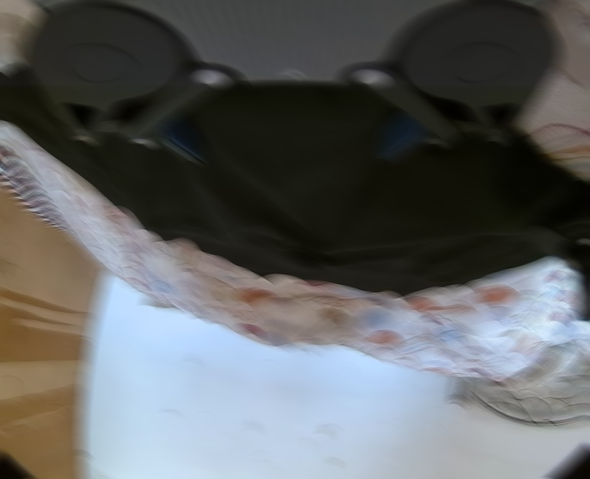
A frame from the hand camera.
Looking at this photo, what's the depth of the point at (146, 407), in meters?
1.067
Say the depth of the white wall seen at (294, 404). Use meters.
1.243
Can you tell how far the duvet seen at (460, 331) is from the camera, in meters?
0.469
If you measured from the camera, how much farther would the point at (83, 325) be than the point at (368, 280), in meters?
0.712
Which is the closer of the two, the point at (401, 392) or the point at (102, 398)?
point at (102, 398)
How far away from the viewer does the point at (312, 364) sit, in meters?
1.348
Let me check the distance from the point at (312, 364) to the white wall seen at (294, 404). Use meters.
0.255
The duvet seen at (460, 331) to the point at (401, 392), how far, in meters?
1.246
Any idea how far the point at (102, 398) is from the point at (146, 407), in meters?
0.281
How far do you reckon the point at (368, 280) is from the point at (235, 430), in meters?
1.363
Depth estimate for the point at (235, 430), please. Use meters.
1.126
